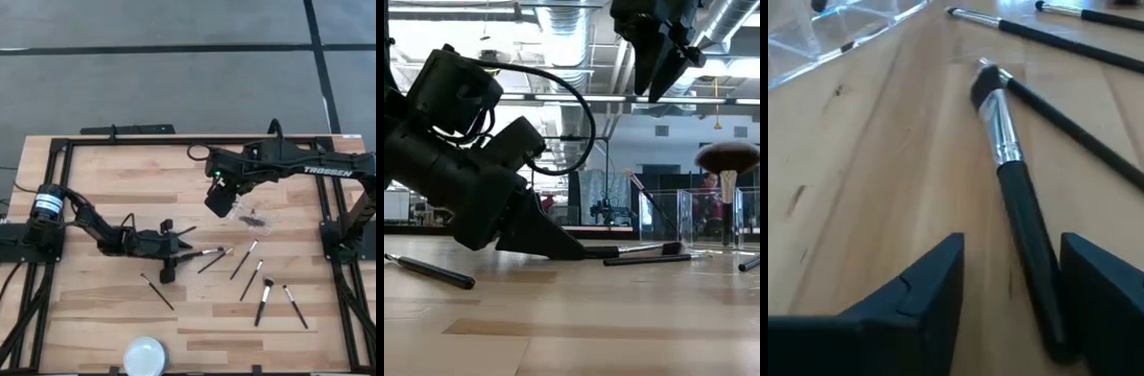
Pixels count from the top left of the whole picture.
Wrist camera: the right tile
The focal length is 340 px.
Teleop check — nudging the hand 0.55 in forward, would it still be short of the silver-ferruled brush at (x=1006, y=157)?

yes

